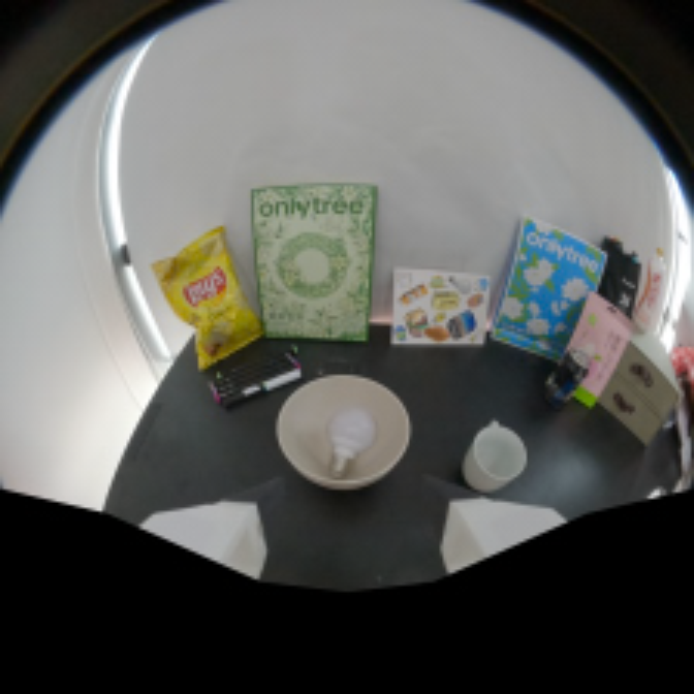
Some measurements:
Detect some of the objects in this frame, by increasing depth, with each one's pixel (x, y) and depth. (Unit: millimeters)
white mug: [497, 456]; 300 mm
white light bulb: [351, 432]; 331 mm
beige bowl: [302, 419]; 335 mm
black can: [571, 370]; 341 mm
blue floral box: [553, 274]; 395 mm
yellow chip bag: [199, 283]; 418 mm
black marker pack: [243, 382]; 419 mm
green onlytree box: [314, 243]; 423 mm
white food picture card: [441, 308]; 500 mm

